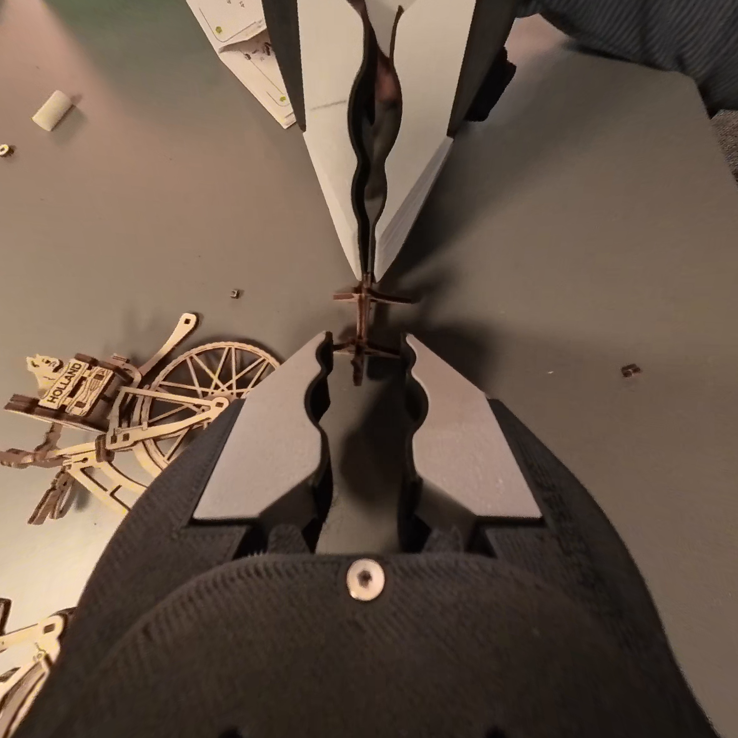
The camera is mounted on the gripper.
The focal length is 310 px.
Between the wooden bicycle model at column 120, row 403 and the paper sheet at column 247, row 60, the object deeper in the scene is the paper sheet.
The image puts the foam cylinder at column 52, row 110 at a depth of 8.4 in.
In camera coordinates, the surface at column 537, row 245 has a depth of 6.3 in.
